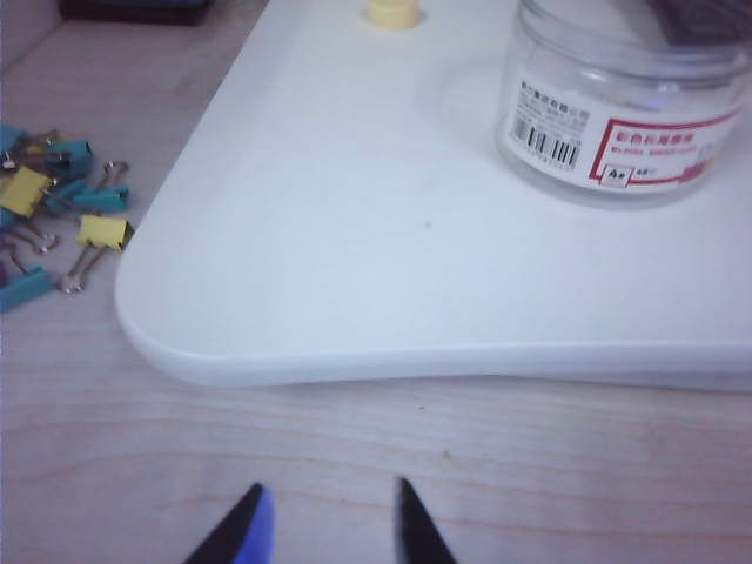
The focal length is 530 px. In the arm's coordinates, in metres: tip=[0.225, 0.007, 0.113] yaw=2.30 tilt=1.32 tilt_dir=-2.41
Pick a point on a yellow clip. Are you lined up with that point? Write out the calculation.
Yellow clip: at (21, 194)
Spot straight below the gripper: below the picture
Offset right in the picture ≈ -0.179 m
Offset up in the picture ≈ 0.183 m
Picture right, in the arm's axes = (cos(yaw), sin(yaw)) = (cos(2.30), sin(2.30)) = (-0.666, 0.746)
Picture up, in the arm's axes = (-sin(yaw), cos(yaw)) = (-0.746, -0.666)
Move = offset right · picture right + offset up · picture up = -0.179 · (-0.666, 0.746) + 0.183 · (-0.746, -0.666) = (-0.017, -0.255) m
Target = tip + move = (0.225, 0.007) + (-0.017, -0.255) = (0.208, -0.248) m
Length of the move = √((-0.017)² + (-0.255)²) = 0.256 m
Lined up (within 0.02 m)? 0.256 ≥ 0.02, so no
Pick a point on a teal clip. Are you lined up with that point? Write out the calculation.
Teal clip: at (102, 199)
Spot straight below the gripper: below the picture
Offset right in the picture ≈ -0.143 m
Offset up in the picture ≈ 0.191 m
Picture right, in the arm's axes = (cos(yaw), sin(yaw)) = (cos(2.30), sin(2.30)) = (-0.666, 0.746)
Picture up, in the arm's axes = (-sin(yaw), cos(yaw)) = (-0.746, -0.666)
Move = offset right · picture right + offset up · picture up = -0.143 · (-0.666, 0.746) + 0.191 · (-0.746, -0.666) = (-0.047, -0.234) m
Target = tip + move = (0.225, 0.007) + (-0.047, -0.234) = (0.178, -0.227) m
Length of the move = √((-0.047)² + (-0.234)²) = 0.239 m
Lined up (within 0.02 m)? 0.239 ≥ 0.02, so no
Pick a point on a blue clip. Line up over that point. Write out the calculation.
Blue clip: at (74, 167)
Spot straight below the gripper: below the picture
Offset right in the picture ≈ -0.166 m
Offset up in the picture ≈ 0.212 m
Picture right, in the arm's axes = (cos(yaw), sin(yaw)) = (cos(2.30), sin(2.30)) = (-0.666, 0.746)
Picture up, in the arm's axes = (-sin(yaw), cos(yaw)) = (-0.746, -0.666)
Move = offset right · picture right + offset up · picture up = -0.166 · (-0.666, 0.746) + 0.212 · (-0.746, -0.666) = (-0.048, -0.265) m
Target = tip + move = (0.225, 0.007) + (-0.048, -0.265) = (0.177, -0.258) m
Length of the move = √((-0.048)² + (-0.265)²) = 0.269 m
Lined up to begin with (within 0.02 m)? 0.269 ≥ 0.02, so no
